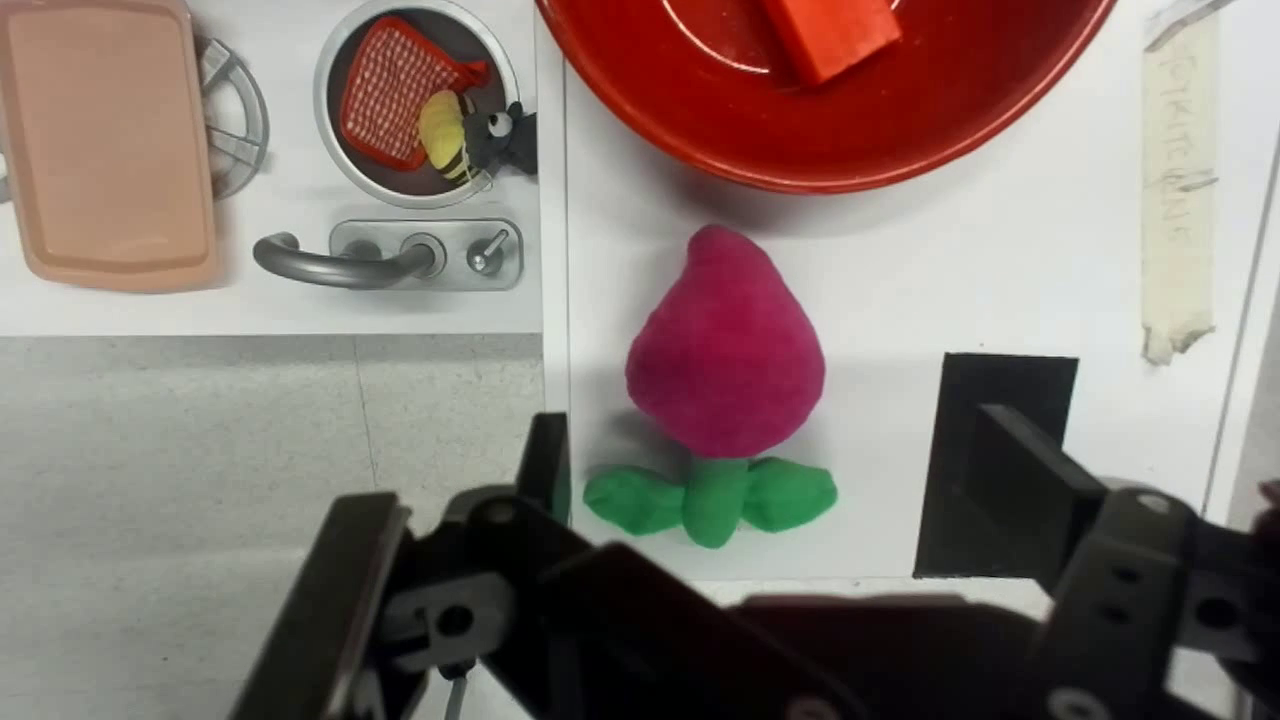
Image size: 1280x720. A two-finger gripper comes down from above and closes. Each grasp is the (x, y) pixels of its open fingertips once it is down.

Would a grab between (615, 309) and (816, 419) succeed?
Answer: Yes

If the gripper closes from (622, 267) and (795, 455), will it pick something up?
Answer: Yes

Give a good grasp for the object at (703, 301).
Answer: [[616, 423], [819, 284]]

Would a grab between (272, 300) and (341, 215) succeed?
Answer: Yes

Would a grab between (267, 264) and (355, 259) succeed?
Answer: No

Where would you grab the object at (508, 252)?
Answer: [[375, 222], [389, 320]]

